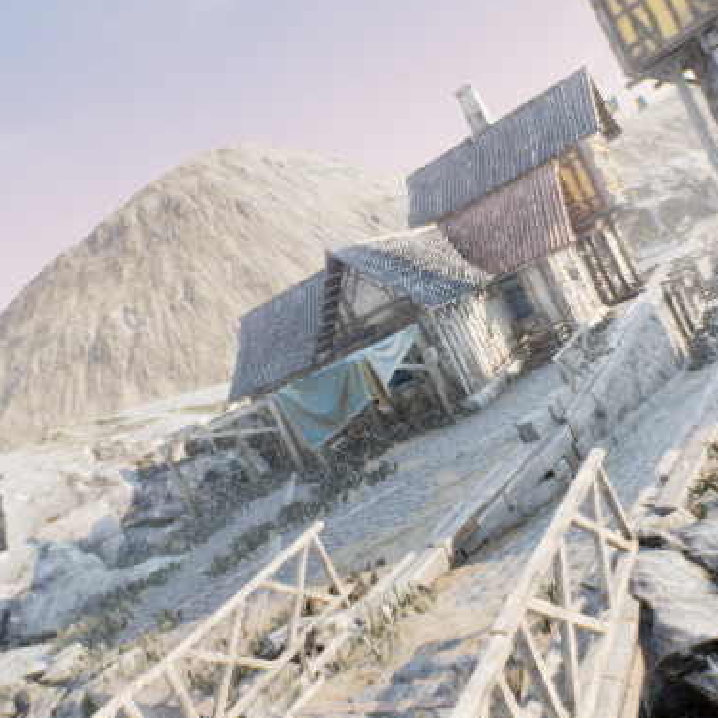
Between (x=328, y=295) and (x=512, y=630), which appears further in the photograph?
(x=328, y=295)

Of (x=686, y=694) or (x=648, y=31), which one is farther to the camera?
(x=648, y=31)

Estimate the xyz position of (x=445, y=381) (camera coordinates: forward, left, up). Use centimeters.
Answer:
(1896, -278, -66)

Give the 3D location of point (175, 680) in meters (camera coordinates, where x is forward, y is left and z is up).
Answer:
(6.85, 1.84, -3.30)

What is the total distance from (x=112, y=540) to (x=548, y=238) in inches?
733

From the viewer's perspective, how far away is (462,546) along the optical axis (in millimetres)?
9599

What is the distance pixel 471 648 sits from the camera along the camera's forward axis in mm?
6440

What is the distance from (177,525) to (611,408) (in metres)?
15.7

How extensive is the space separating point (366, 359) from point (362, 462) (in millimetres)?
3847

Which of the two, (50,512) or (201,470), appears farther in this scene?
(201,470)

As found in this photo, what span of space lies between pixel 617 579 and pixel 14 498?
2362 cm

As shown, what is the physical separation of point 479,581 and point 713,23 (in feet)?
49.0

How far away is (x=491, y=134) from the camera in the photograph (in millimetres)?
27937

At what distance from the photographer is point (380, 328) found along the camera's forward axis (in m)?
20.0

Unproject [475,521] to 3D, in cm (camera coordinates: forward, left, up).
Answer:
(996, -195, -260)

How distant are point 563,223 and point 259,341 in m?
12.5

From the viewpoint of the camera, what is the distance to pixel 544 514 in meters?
10.4

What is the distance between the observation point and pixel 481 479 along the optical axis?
11.6 m

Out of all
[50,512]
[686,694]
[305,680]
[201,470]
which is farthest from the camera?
[201,470]

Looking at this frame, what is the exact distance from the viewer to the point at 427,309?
17.9 meters

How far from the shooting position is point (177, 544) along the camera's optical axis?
2097 cm

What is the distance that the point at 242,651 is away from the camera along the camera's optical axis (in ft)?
31.6

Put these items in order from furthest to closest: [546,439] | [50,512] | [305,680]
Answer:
[50,512]
[546,439]
[305,680]
